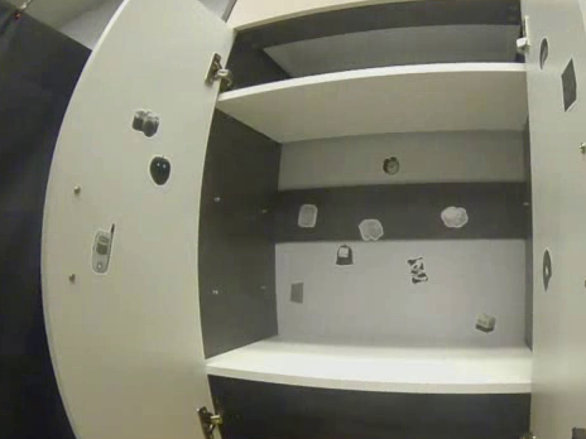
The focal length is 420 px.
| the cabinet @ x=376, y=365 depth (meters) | 0.58 |
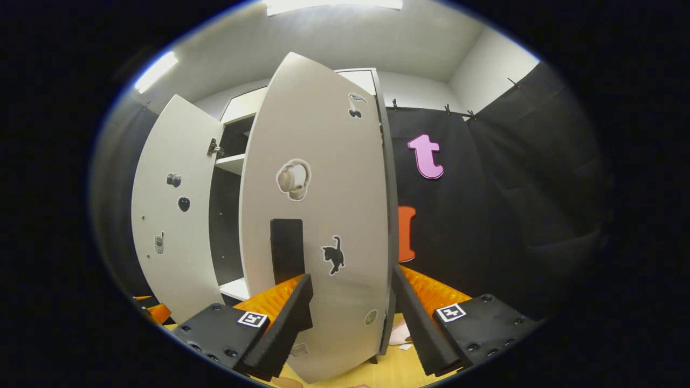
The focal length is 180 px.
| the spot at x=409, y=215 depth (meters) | 0.79 |
